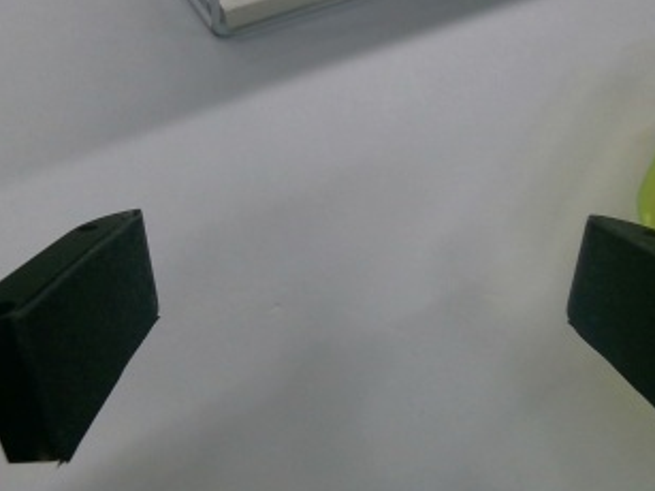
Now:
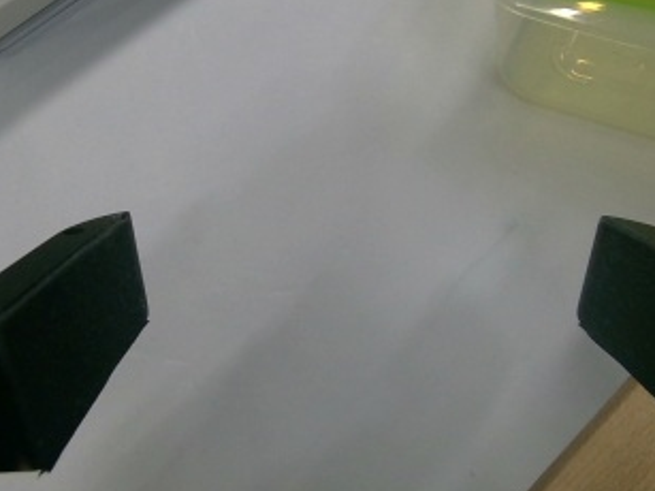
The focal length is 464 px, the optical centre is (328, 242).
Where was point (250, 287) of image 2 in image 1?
[464, 286]
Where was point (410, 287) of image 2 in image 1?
hidden
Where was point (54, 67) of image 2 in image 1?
[283, 61]
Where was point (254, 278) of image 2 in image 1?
[468, 280]
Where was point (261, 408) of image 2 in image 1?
[475, 388]
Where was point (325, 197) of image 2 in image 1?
[529, 231]
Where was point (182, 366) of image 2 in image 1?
[402, 335]
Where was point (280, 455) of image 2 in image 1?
[493, 431]
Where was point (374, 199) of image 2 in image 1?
[572, 244]
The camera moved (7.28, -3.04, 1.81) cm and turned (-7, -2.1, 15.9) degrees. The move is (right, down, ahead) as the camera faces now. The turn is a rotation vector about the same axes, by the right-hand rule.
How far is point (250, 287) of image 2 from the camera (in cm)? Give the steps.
Same point in image 1: (464, 286)
Lens distortion: small
Without the rotation = (464, 286) rotated by (7, 2.1, -15.9) degrees = (482, 188)
Parallax in x = 482 - 250 = 232 px
Pixels from centre = 482 - 328 = 154 px
Depth = (focal length · move right - pixels from centre · move ahead) / parallax = (464 · 7.28 - 154 · 1.81) / 232 = (3377.92 - 278.74) / 232 = 3099.18 / 232 = 13.4 cm
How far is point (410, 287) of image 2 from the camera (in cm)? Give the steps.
Same point in image 1: hidden, so can't triangulate
Depth ≈ 12.7 cm
